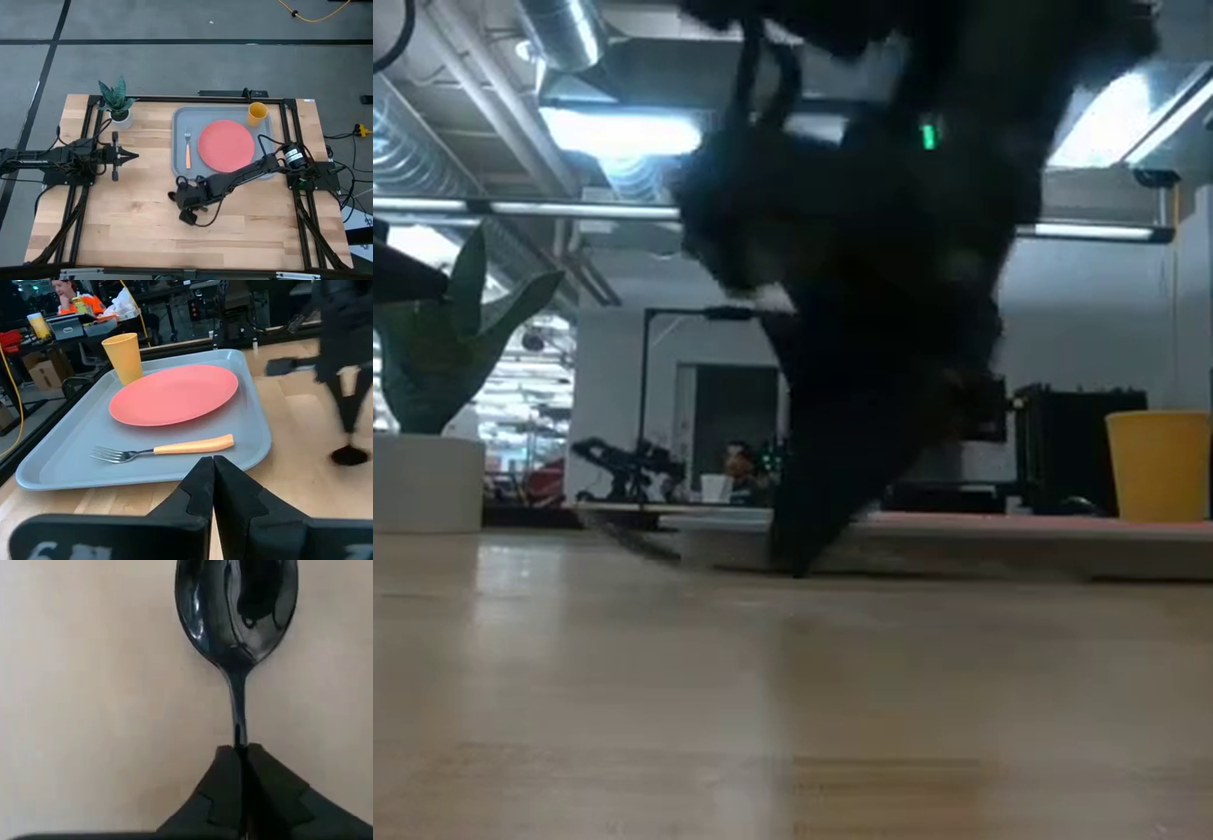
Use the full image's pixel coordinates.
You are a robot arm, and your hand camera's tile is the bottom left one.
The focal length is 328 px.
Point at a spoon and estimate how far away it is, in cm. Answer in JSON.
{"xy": [237, 595], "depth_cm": 10.1}
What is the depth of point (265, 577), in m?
0.100
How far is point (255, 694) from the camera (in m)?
0.121
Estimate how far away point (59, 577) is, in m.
0.123
